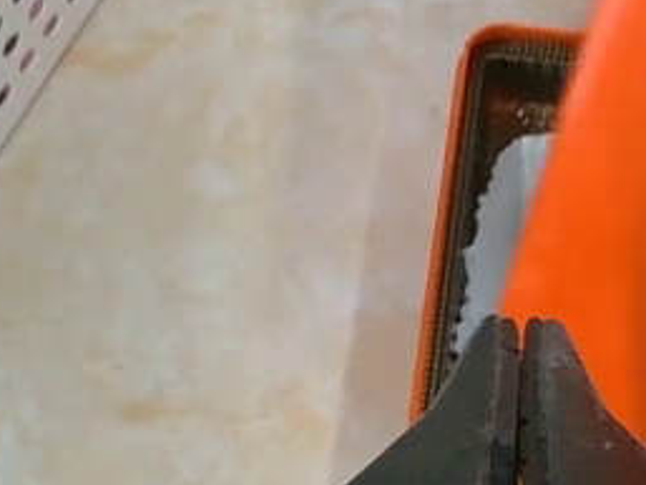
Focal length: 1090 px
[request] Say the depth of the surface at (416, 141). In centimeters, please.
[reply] approx. 40.3 centimeters
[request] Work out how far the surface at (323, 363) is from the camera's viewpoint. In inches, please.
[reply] approx. 15.4 inches
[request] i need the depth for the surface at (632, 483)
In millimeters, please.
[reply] approx. 88 millimeters
